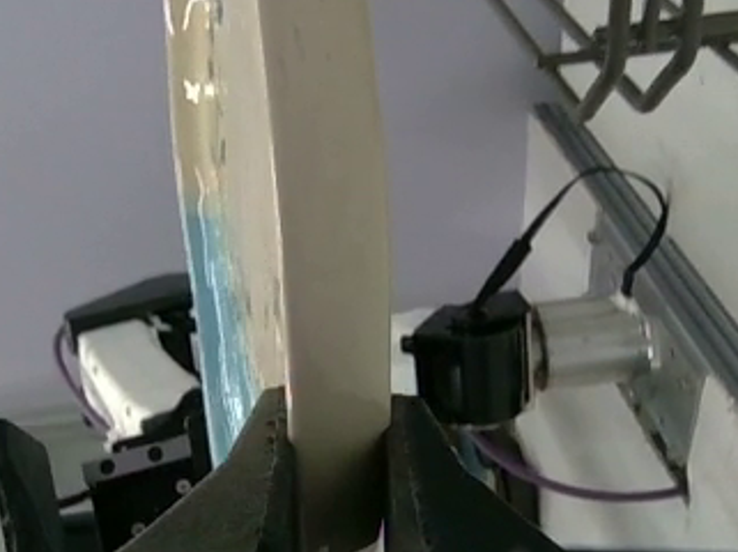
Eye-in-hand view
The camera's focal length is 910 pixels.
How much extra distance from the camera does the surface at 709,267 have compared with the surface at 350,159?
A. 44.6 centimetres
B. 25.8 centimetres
A
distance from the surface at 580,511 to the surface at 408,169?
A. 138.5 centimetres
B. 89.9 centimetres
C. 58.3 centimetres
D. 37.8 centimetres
D
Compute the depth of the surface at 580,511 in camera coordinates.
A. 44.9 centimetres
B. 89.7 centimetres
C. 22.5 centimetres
B
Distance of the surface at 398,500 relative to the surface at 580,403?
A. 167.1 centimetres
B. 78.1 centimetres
B
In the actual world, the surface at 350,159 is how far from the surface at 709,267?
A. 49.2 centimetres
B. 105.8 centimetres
A
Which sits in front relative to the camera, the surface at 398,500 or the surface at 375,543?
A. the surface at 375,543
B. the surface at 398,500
B
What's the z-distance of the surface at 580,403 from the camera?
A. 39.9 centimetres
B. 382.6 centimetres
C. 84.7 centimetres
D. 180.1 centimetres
C
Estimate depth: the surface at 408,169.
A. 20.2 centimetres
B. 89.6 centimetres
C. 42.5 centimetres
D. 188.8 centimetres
B
